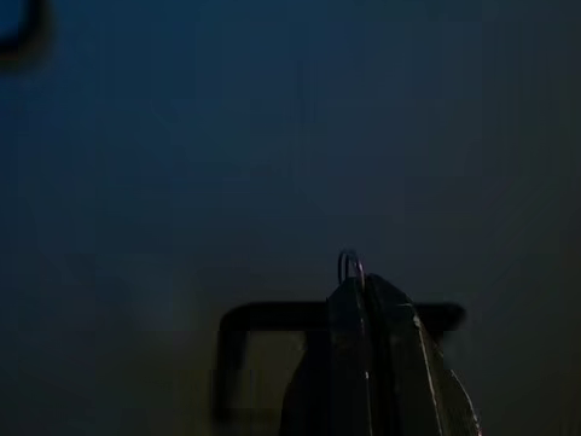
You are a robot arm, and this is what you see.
What is the distance between the camera and the surface at (330,350)? Measure in millimeters. Answer: 80 millimeters.
How far from the camera would you say the surface at (338,333) is? Measure in millimeters. Answer: 83 millimeters.
the depth at the surface at (347,324)? Measure in millimeters. Answer: 86 millimeters.
What depth would a depth sensor at the camera report for the surface at (469,422)? Measure in millimeters. Answer: 69 millimeters.
Distance from camera to the surface at (331,353): does it exceed 30 millimeters? Answer: Yes.
Guess how far the surface at (373,347) is from the lens. Measure in millimeters. Answer: 82 millimeters.
How much distance separates the camera from the surface at (394,405)? Measure in millimeters. Answer: 69 millimeters.
